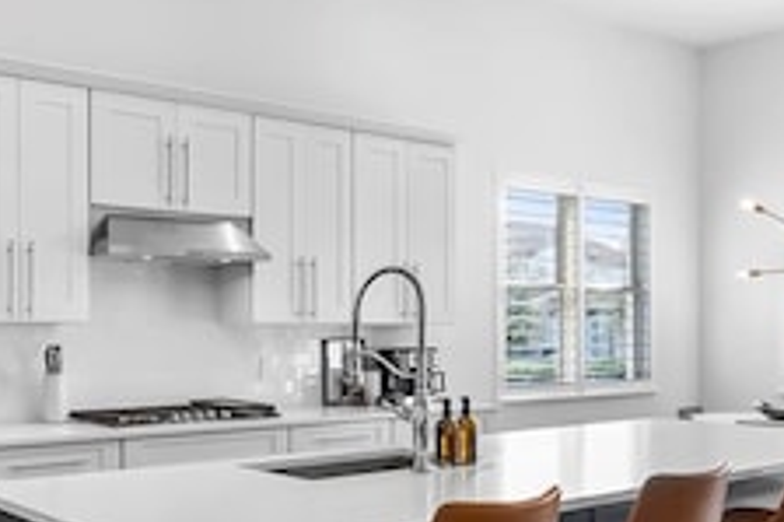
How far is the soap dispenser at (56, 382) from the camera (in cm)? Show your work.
Endpoints: (53, 342), (55, 422)
Actual size: about 35.7 cm
Apparent size = sqrt((55 - 53)^2 + (422 - 342)^2) = 80 px
Focal length: about 1060 px
Distance from the camera = focal length * actual size / apparent size = 1060 * 35.7 / 80 = 473.0 cm
